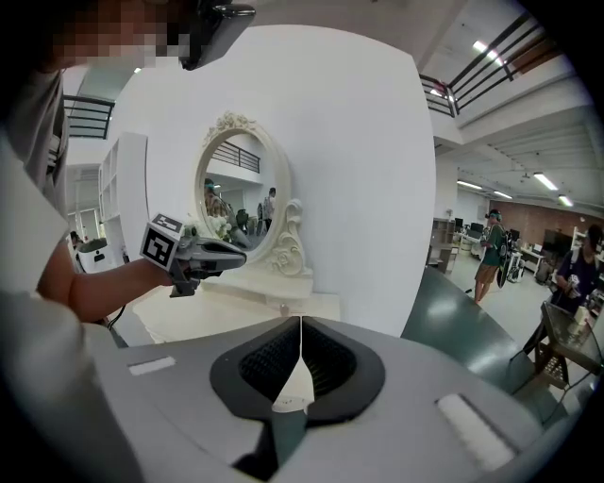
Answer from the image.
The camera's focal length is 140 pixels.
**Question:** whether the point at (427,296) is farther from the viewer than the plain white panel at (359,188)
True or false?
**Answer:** true

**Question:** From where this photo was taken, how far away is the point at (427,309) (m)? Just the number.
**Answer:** 1.533

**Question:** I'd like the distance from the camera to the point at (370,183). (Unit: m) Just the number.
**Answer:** 0.498

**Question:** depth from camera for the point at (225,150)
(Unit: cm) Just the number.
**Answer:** 56.5

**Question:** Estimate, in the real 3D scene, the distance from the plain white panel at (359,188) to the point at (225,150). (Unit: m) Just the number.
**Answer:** 0.638

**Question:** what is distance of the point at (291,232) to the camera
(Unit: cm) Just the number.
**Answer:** 55.1

